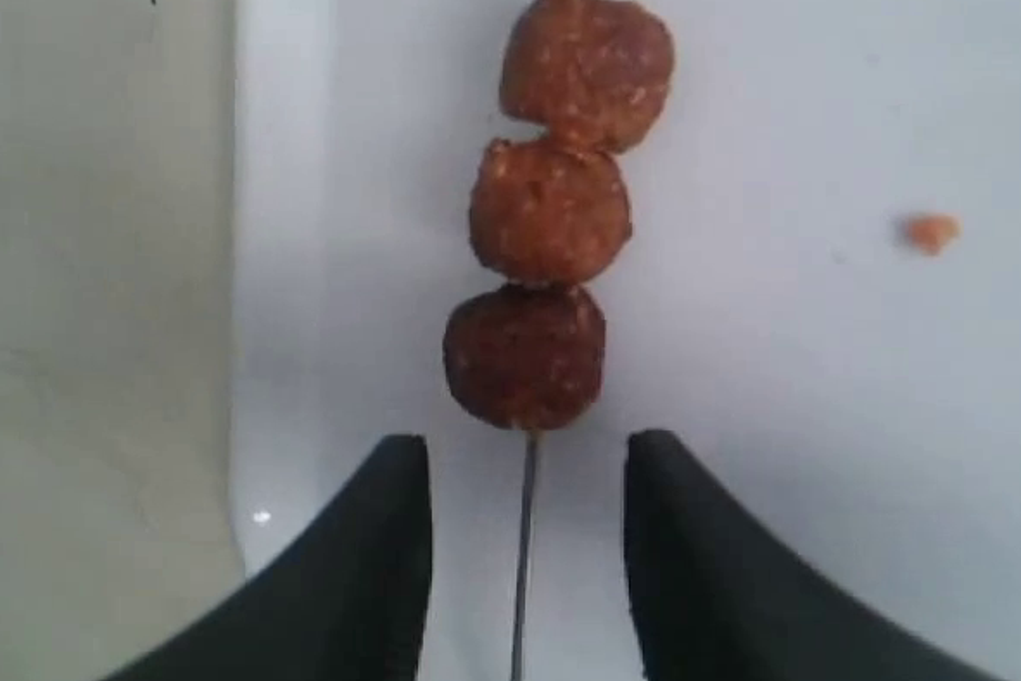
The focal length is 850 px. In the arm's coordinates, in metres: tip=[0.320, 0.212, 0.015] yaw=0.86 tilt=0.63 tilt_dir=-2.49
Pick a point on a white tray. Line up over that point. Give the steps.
White tray: pixel (873, 28)
Where the gripper would land: (623, 429)
Gap right in the image ≈ 0.031 m
Gap up in the image ≈ 0.065 m
Image right, in the arm's axes = (cos(yaw), sin(yaw)) = (cos(0.86), sin(0.86)) = (0.652, 0.758)
Image up, in the arm's axes = (-sin(yaw), cos(yaw)) = (-0.758, 0.652)
Move = gap right × image right + gap up × image up = 0.031 × (0.652, 0.758) + 0.065 × (-0.758, 0.652) = (-0.029, 0.066) m
New position = tip + move = (0.320, 0.212) + (-0.029, 0.066) = (0.291, 0.278) m
Length of the move = √((-0.029)² + 0.066²) = 0.072 m
Lined up to begin with (within 0.02 m)? 0.072 ≥ 0.02, so no
